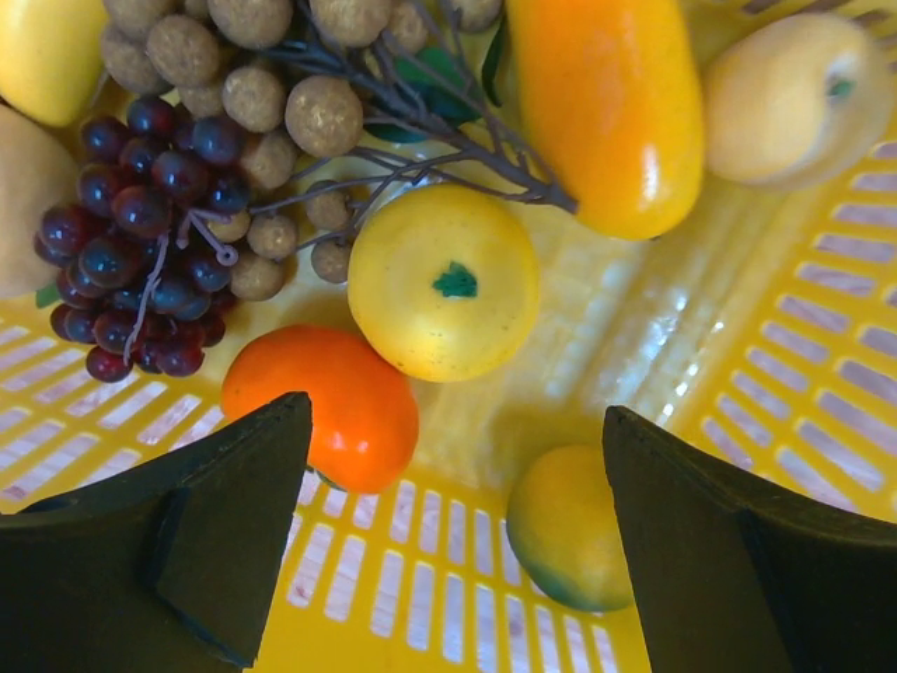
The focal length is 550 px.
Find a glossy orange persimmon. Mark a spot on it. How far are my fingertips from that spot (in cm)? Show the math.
Where the fingertips would meet: pixel (454, 409), depth ~ 14.9 cm
Glossy orange persimmon: pixel (362, 400), depth ~ 21.8 cm
Ahead = object depth - fingertip depth = 21.8 - 14.9 = 6.9 cm
Right of the fingertips ~ -3.7 cm
Down from the fingertips ~ 0.5 cm
Total distance = sqrt(ahead**2 + right**2 + down**2) = sqrt(6.9**2 + (-3.7)**2 + 0.5**2) = 7.8 cm
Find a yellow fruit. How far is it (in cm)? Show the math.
Position in the image: (443, 265)
Edges: (400, 196), (488, 370)
Apparent span = sqrt((488 - 400)**2 + (370 - 196)**2) = 195 px
Real span ~ 7.4 cm
Distance = focal length * real span / apparent span = 550 * 7.4 / 195 = 20.9 cm
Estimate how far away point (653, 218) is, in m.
0.202
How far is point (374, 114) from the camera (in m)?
0.210
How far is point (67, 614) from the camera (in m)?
0.061
